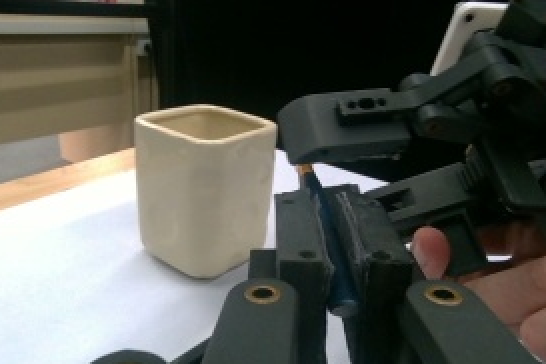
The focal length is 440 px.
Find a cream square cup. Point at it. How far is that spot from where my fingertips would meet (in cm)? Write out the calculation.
Where the fingertips would meet: at (320, 231), depth ≈ 11.2 cm
Cream square cup: at (203, 189), depth ≈ 28.2 cm
Forward = object depth - fingertip depth = 28.2 - 11.2 = 17.0 cm
Right of the fingertips ≈ -6.1 cm
Down from the fingertips ≈ -2.5 cm
Distance = √(forward² + right² + down²) = √(17.0² + (-6.1)² + (-2.5)²) = 18.2 cm
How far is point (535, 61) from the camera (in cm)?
15.7
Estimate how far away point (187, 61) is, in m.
1.364
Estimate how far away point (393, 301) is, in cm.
8.2
